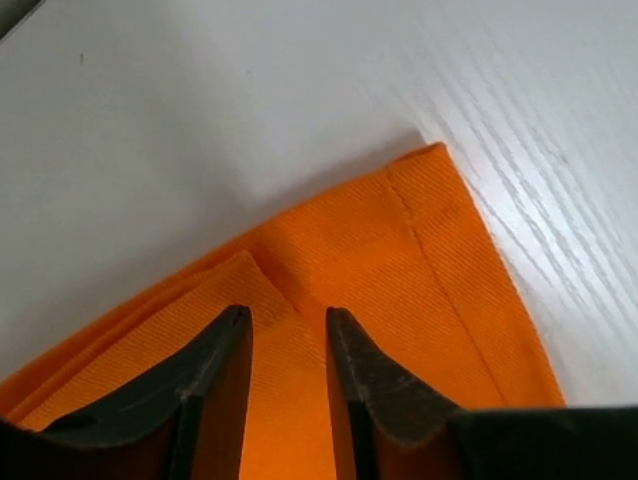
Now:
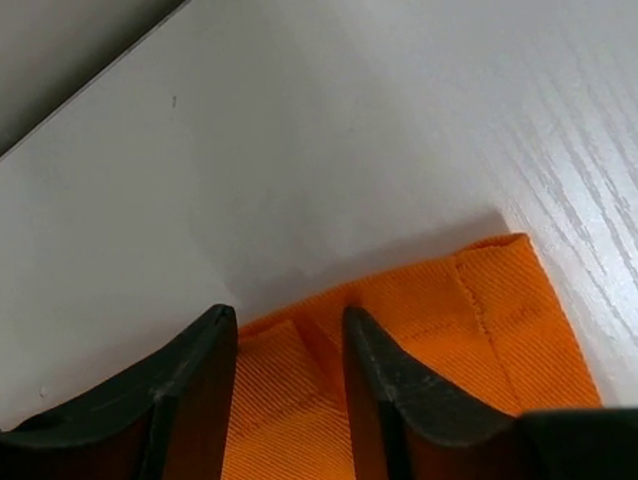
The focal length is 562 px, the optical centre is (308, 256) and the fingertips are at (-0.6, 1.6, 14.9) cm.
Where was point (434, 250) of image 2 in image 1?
[367, 165]
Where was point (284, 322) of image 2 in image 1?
[240, 251]
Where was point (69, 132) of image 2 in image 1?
out of view
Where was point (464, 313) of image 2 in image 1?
[396, 219]
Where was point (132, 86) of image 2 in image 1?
[37, 48]
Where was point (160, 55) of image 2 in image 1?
[62, 16]
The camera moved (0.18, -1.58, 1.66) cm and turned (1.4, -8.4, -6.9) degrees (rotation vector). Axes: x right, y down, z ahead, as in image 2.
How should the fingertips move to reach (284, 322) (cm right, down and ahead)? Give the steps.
Same point in image 1: (240, 251)
Lens distortion: small
Without the rotation = (240, 251) rotated by (-1.4, 8.4, 6.9) degrees = (323, 262)
Disparity in y = 262 − 322 = -60 px
Pixels from centre = 262 − 256 = 6 px
Depth = (focal length × move down − pixels from centre × move ahead) ÷ disparity = (562 × (-1.58) − 6 × 1.66) ÷ (-60) = (-887.96 − 9.96) ÷ (-60) = -897.92 ÷ (-60) = 15.0 cm
Right of the camera = (x − centre x) × depth ÷ focal length = (284 − 308) × 15.0 ÷ 562 = -0.6 cm
Down from the camera = (y − centre y) × depth ÷ focal length = (322 − 256) × 15.0 ÷ 562 = 1.8 cm
From the fingertips = (right, down, depth) − fingertips = (-0.6, 1.8, 15.0) − (-0.6, 1.6, 14.9) = (0.0, 0.2, 0.1) cm
Between the fingers? yes
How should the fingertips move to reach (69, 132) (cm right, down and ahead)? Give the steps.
Same point in image 1: out of view, so can't triangulate
Depth ≈ 14.8 cm
Right of the camera = (x − centre x) × depth ÷ focal length = (69 − 308) × 14.8 ÷ 562 = -6.3 cm
Down from the camera = (y − centre y) × depth ÷ focal length = (132 − 256) × 14.8 ÷ 562 = -3.3 cm
From the fingertips = (right, down, depth) − fingertips = (-6.3, -3.3, 14.8) − (-0.6, 1.6, 14.9) = (-5.7, -4.9, -0.1) cm
Between the fingers? no
